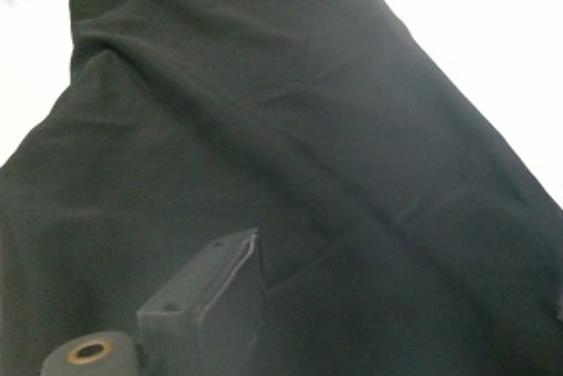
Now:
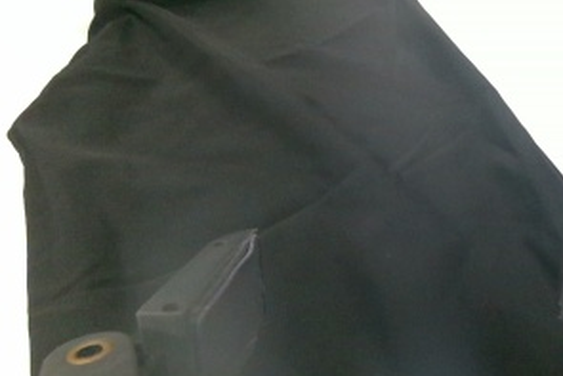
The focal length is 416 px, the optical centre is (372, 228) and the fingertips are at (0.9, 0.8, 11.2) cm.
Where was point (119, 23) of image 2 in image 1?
[98, 62]
